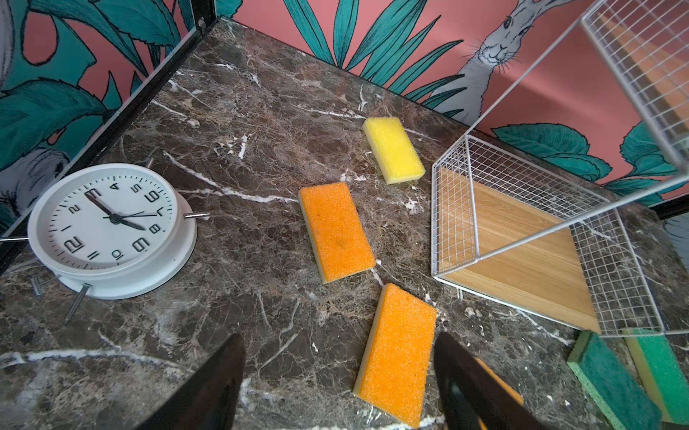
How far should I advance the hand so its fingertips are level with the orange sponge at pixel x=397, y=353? 11 cm
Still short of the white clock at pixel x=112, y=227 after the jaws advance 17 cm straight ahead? no
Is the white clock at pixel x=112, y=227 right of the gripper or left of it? left
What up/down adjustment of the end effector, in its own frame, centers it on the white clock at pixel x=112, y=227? 2 cm down
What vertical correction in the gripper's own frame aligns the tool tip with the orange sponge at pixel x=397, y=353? 16 cm down
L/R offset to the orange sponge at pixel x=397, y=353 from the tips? 6 cm right
